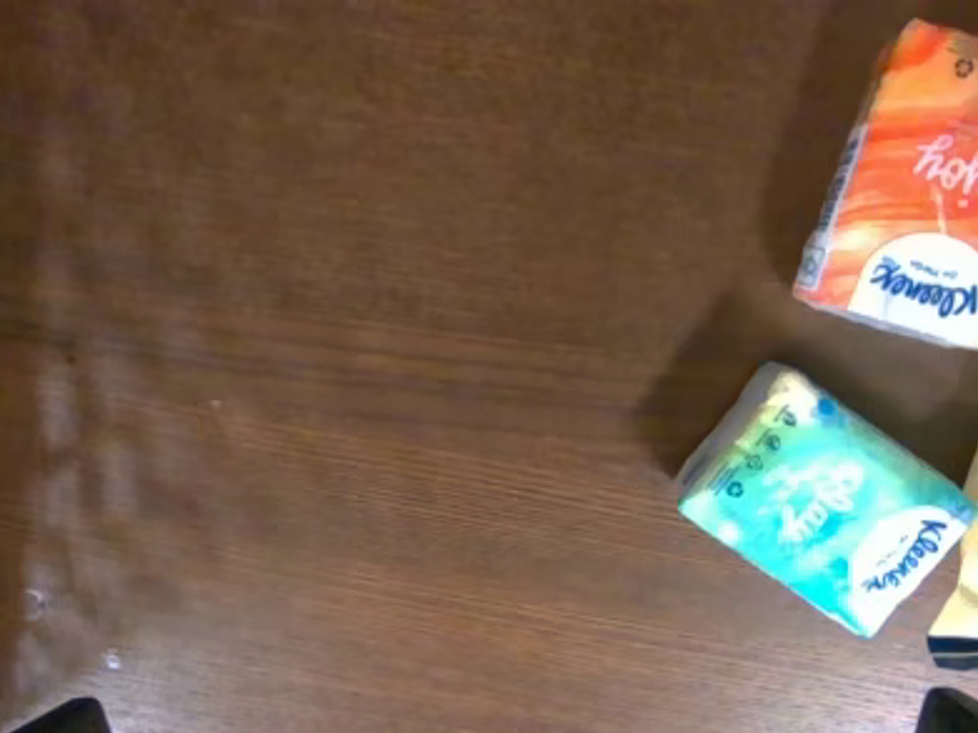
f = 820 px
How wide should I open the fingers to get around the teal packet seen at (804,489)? I'd estimate 53 millimetres.
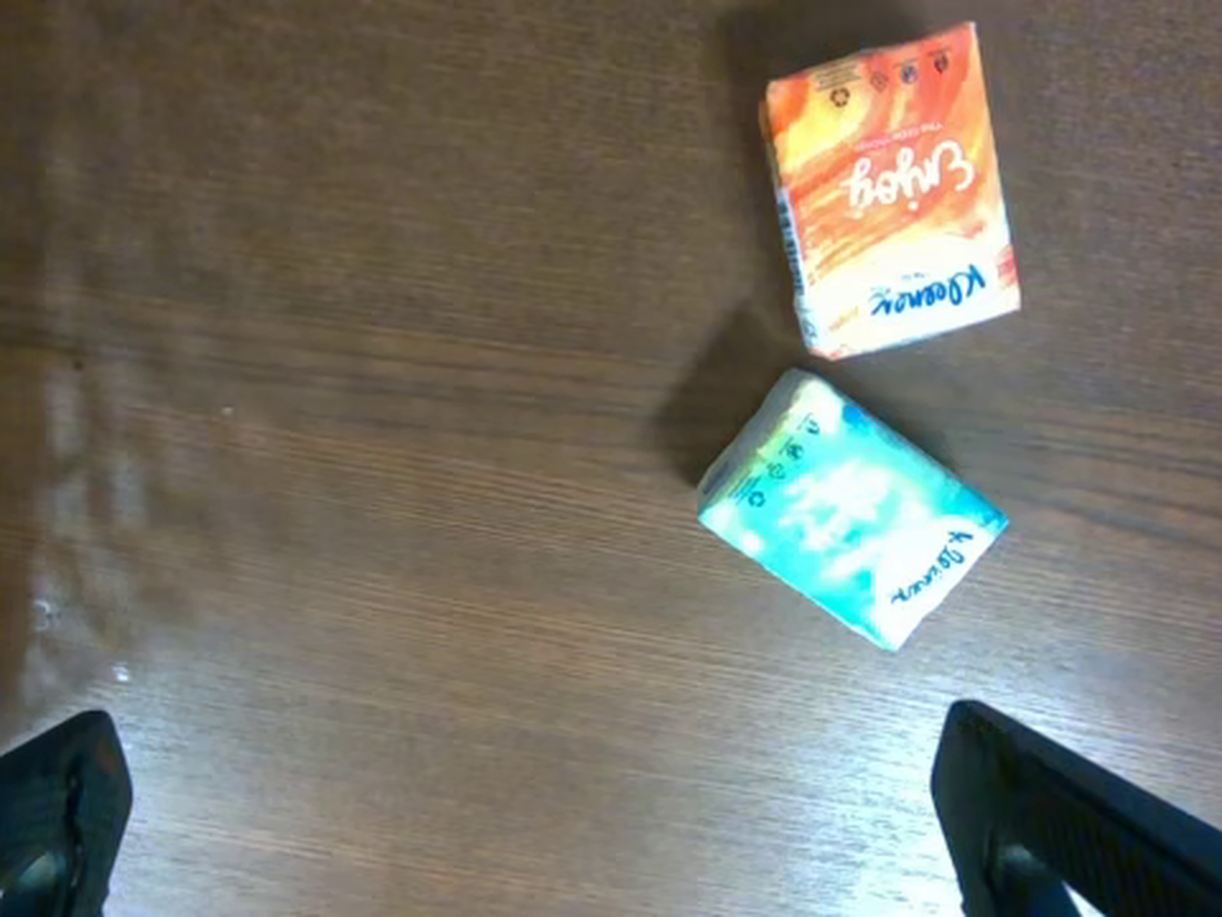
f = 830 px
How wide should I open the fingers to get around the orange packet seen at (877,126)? I'd estimate 55 millimetres.
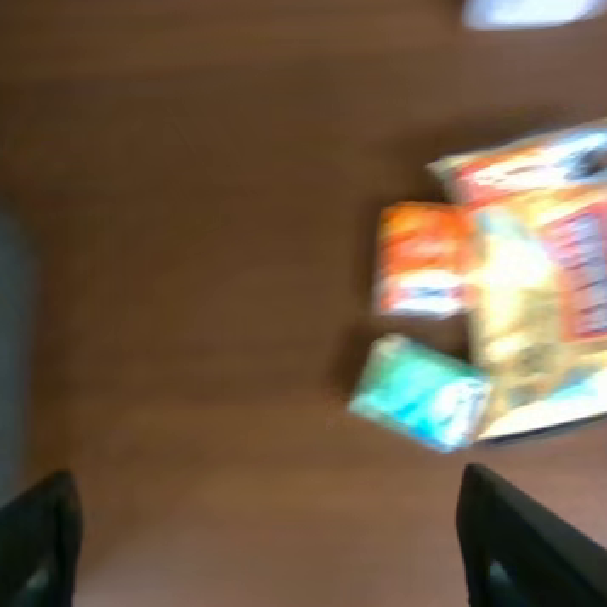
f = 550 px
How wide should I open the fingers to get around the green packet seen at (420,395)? I'd estimate 80 millimetres.
